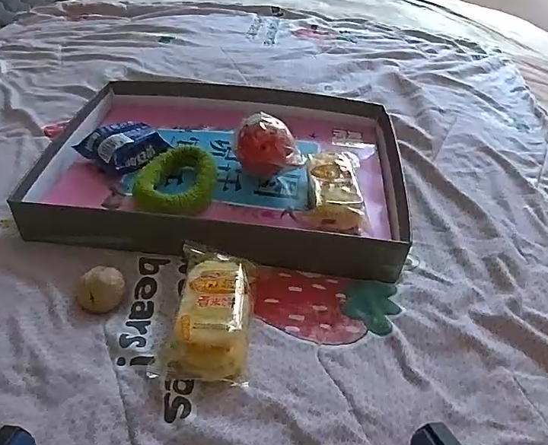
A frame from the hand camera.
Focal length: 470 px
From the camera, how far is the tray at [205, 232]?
It's roughly 0.322 m from the lens.
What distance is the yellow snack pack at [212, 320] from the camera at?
Close to 0.249 m.
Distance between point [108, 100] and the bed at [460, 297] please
Somewhere around 0.409 m.
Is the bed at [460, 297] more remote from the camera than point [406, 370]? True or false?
true
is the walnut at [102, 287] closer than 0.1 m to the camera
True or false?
false
